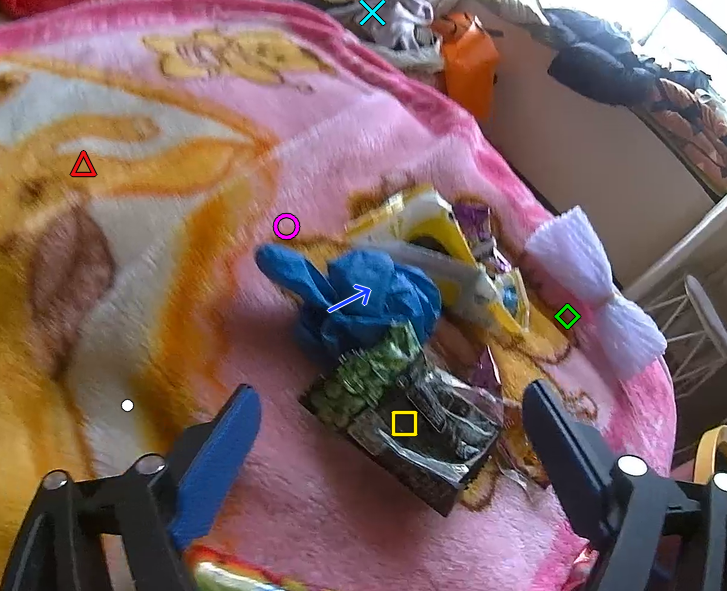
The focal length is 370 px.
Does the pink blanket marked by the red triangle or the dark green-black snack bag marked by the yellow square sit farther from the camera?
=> the pink blanket
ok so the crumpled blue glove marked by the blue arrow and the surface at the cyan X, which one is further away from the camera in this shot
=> the surface at the cyan X
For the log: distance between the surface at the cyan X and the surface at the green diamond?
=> 1.286 meters
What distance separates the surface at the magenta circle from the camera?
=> 0.194 meters
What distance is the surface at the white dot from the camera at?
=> 0.115 meters
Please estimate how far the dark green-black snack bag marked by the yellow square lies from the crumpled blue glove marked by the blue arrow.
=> 0.058 meters
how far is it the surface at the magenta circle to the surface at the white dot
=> 0.120 meters
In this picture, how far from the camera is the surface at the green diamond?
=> 0.280 meters
